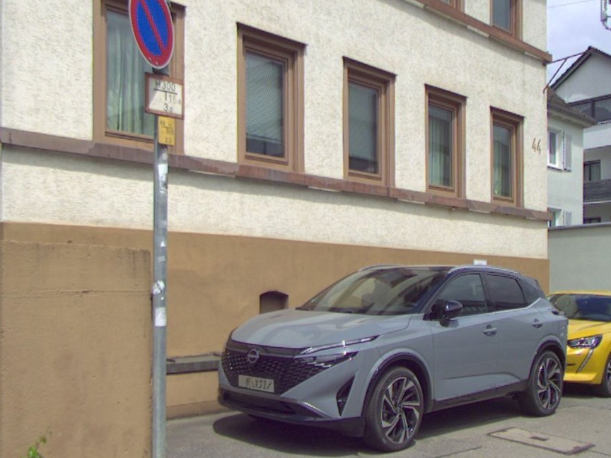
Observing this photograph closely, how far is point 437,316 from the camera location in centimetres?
647

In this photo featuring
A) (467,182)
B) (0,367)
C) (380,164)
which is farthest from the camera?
(467,182)

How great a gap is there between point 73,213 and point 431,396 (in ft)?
12.2

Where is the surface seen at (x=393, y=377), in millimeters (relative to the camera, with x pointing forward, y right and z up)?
(5805, 727, -1191)

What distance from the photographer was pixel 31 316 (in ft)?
10.9

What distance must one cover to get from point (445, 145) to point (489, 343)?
17.9ft

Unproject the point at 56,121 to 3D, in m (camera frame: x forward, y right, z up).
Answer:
(6.67, -2.38, 0.98)

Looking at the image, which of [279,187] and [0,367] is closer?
[0,367]

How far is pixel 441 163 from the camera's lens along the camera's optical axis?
11.7 meters

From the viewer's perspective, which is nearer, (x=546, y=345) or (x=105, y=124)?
(x=105, y=124)

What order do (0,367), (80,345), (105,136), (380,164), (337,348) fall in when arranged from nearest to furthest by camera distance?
(0,367), (80,345), (337,348), (105,136), (380,164)

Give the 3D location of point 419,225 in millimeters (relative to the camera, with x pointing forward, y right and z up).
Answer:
(10600, 1688, 46)

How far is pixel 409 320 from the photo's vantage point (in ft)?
20.2

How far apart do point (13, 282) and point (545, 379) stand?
6179 mm

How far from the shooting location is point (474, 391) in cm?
667

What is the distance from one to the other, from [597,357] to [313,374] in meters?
5.10

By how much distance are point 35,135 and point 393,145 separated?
5.38m

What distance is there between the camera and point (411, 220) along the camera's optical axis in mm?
10476

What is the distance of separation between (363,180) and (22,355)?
6.79 metres

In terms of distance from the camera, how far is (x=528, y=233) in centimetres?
1280

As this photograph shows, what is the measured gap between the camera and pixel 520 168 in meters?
12.8

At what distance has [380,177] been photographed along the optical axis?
1019 cm

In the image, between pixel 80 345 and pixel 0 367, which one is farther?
pixel 80 345
